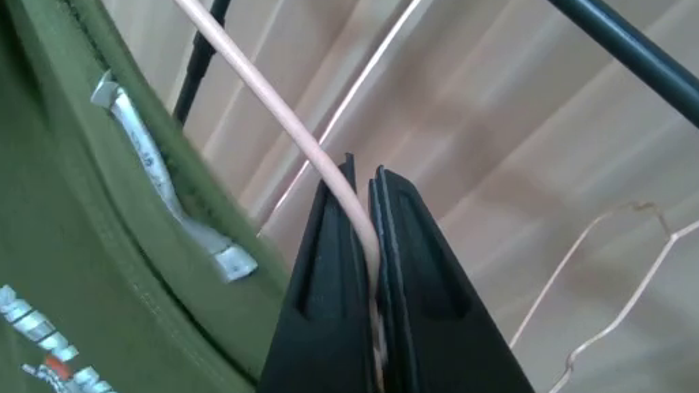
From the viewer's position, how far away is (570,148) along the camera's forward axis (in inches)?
23.38

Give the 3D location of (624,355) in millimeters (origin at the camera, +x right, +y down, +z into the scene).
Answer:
(419, 242, 682)

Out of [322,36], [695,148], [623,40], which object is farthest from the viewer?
[322,36]

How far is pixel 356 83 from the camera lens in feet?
2.329

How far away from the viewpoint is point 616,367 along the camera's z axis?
701 millimetres

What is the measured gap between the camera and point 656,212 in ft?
1.894

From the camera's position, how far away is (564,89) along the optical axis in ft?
1.847

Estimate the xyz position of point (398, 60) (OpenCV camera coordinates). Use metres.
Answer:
(0.072, -0.200, 0.657)

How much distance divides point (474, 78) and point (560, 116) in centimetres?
12.1

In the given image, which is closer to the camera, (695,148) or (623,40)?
(623,40)

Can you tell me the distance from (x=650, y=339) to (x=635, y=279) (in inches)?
3.98

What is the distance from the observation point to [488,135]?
641mm

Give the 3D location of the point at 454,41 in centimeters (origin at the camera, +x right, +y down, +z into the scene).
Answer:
(14.2, -21.0, 60.6)

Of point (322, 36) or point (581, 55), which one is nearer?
point (581, 55)

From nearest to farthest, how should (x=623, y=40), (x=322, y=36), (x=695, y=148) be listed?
(x=623, y=40)
(x=695, y=148)
(x=322, y=36)

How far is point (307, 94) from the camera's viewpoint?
0.771 m

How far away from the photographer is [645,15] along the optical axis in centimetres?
48.8

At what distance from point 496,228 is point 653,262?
0.207 meters

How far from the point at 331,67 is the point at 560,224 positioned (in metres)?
0.423

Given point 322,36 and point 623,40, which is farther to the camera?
point 322,36

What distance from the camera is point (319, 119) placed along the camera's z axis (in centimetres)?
78.1

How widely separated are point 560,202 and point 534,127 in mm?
116

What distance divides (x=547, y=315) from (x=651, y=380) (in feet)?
0.551
